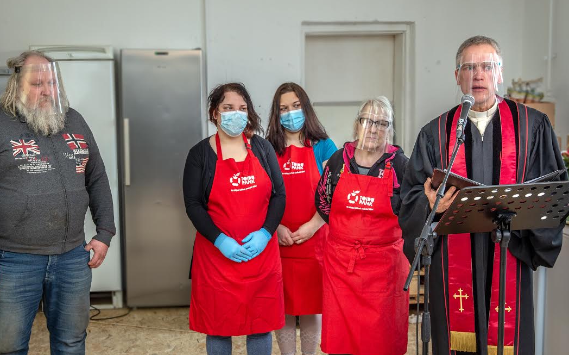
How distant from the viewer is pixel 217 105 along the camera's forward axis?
2.61 m

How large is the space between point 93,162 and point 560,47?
2993 mm

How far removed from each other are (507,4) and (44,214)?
3697mm

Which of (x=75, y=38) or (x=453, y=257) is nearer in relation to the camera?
(x=453, y=257)

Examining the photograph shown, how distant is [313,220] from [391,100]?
2159mm

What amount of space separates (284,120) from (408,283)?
1352 millimetres

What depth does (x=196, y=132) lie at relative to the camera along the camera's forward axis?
4.17 meters

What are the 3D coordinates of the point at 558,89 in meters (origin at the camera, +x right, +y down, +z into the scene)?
(1.73, -0.56, 3.77)

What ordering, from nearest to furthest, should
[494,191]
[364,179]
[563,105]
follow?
1. [494,191]
2. [364,179]
3. [563,105]

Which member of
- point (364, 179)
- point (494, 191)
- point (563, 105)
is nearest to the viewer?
point (494, 191)

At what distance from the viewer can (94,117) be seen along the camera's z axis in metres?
4.11

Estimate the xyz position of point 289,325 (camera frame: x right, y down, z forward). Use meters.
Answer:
(0.02, 0.73, 2.90)

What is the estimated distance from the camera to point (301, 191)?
285 cm

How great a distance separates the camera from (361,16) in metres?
4.41

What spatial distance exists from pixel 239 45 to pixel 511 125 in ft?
8.75

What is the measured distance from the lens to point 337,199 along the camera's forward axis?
2.49 metres

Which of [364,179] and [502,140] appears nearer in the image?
[502,140]

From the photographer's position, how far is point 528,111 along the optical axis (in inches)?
81.7

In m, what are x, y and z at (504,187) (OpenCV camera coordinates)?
(0.59, 0.03, 1.60)

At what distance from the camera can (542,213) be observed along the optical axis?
174 centimetres

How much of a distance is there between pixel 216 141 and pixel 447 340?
1270mm

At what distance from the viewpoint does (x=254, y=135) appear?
2707mm

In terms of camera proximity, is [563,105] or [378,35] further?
[378,35]
